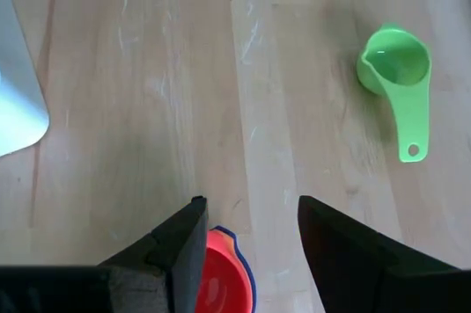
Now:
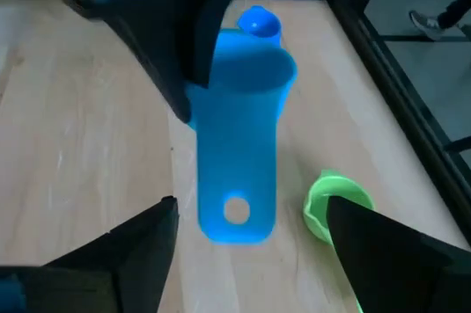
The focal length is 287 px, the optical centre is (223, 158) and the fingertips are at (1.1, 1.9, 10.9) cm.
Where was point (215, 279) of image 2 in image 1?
[271, 114]
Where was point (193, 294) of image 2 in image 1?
[250, 122]
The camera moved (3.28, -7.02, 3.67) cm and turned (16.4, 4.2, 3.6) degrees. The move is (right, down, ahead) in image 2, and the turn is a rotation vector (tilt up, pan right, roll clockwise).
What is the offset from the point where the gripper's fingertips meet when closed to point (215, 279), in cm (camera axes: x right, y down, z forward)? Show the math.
In image 1: (271, 114)
Lens distortion: small
With the camera's turn undone = (271, 114) rotated by (-16.4, -4.2, -3.6) degrees = (249, 194)
Disparity in y = 194 - 279 = -85 px
Pixels from centre = 194 - 158 = 36 px
Depth = (focal length · move down - pixels from centre · move ahead) / disparity = (287 · (-7.02) - 36 · 3.67) / (-85) = (-2014.74 - 132.12) / (-85) = -2146.86 / (-85) = 25.3 cm
Right of the camera = (x - centre x) · depth / focal length = (215 - 223) · 25.3 / 287 = -0.7 cm
Down from the camera = (y - centre y) · depth / focal length = (279 - 158) · 25.3 / 287 = 10.7 cm
From the fingertips = (right, down, depth) - fingertips = (-0.7, 10.7, 25.3) - (1.1, 1.9, 10.9) = (-1.8, 8.8, 14.4) cm
Between the fingers? no
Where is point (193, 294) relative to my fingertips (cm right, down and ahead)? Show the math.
In image 1: (250, 122)
Lens distortion: small
With the camera's turn undone = (250, 122) rotated by (-16.4, -4.2, -3.6) degrees = (229, 204)
Disparity in y = 204 - 294 = -90 px
Pixels from centre = 204 - 158 = 46 px
Depth = (focal length · move down - pixels from centre · move ahead) / disparity = (287 · (-7.02) - 46 · 3.67) / (-90) = (-2014.74 - 168.82) / (-90) = -2183.56 / (-90) = 24.3 cm
Right of the camera = (x - centre x) · depth / focal length = (193 - 223) · 24.3 / 287 = -2.5 cm
Down from the camera = (y - centre y) · depth / focal length = (294 - 158) · 24.3 / 287 = 11.5 cm
From the fingertips = (right, down, depth) - fingertips = (-2.5, 11.5, 24.3) - (1.1, 1.9, 10.9) = (-3.6, 9.6, 13.4) cm
Between the fingers? no
